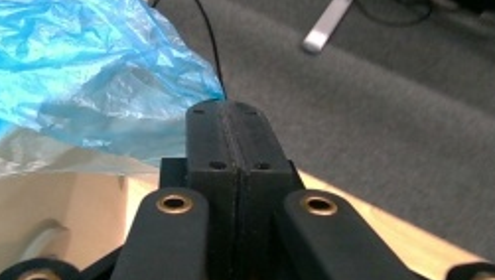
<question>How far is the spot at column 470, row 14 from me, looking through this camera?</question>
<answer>The depth is 187.0 cm.</answer>
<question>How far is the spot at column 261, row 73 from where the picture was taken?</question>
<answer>Close to 144.4 cm.</answer>
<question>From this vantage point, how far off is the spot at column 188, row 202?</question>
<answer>I'd say 7.1 cm.</answer>
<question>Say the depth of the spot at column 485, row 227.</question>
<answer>I'd estimate 125.7 cm.</answer>
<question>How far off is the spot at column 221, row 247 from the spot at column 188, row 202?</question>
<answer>Close to 1.4 cm.</answer>
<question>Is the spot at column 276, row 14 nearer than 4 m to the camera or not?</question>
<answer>yes</answer>
